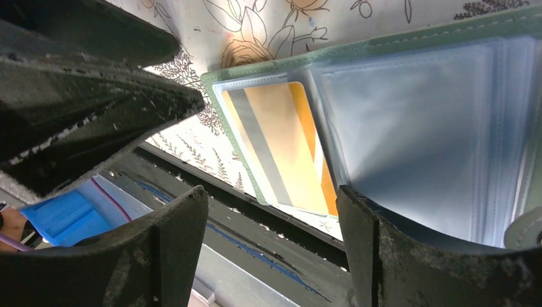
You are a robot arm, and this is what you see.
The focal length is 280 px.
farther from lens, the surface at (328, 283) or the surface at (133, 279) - The surface at (328, 283)
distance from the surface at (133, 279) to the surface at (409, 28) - 11.7 cm
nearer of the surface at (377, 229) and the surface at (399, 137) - The surface at (377, 229)
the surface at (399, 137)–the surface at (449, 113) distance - 2.1 cm
